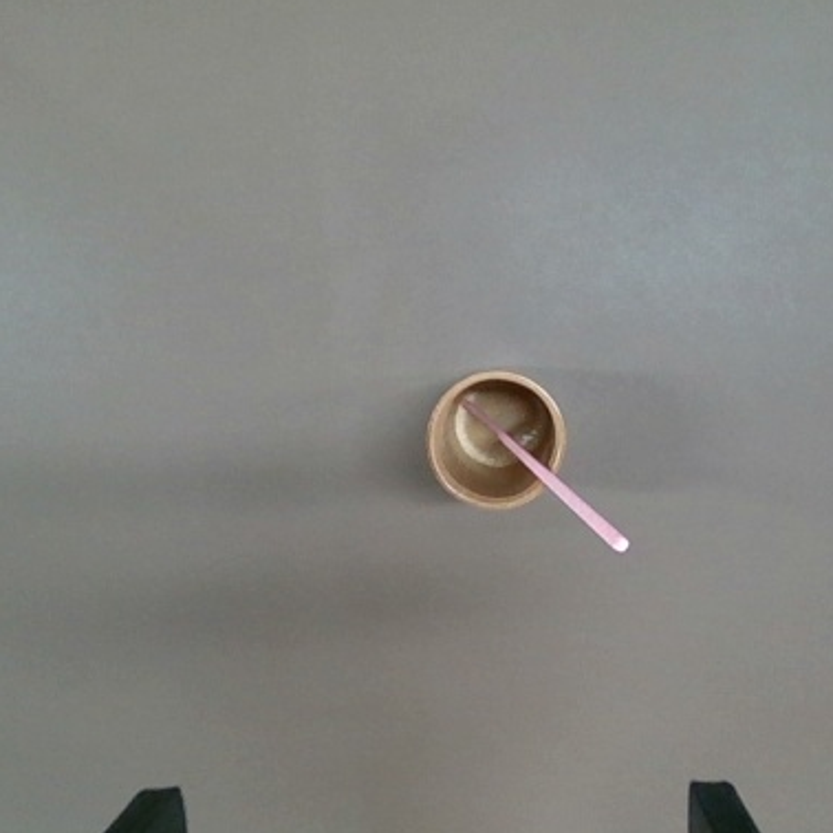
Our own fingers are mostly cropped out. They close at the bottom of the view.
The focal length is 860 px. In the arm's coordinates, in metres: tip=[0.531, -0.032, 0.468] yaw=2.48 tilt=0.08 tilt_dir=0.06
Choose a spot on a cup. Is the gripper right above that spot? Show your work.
Cup: pixel (472, 463)
Going straight down, the gripper lands at: (510, 466)
Offset right in the picture ≈ -0.027 m
Offset up in the picture ≈ 0.002 m
Picture right, in the arm's axes = (cos(yaw), sin(yaw)) = (cos(2.48), sin(2.48)) = (-0.789, 0.614)
Picture up, in the arm's axes = (-sin(yaw), cos(yaw)) = (-0.614, -0.789)
Move = offset right × picture right + offset up × picture up = -0.027 × (-0.789, 0.614) + 0.002 × (-0.614, -0.789) = (0.020, -0.018) m
Target = tip + move = (0.531, -0.032) + (0.020, -0.018) = (0.551, -0.050) m
Length of the move = √(0.020² + (-0.018)²) = 0.027 m
Lined up (within 0.02 m)? 0.027 ≥ 0.02, so no
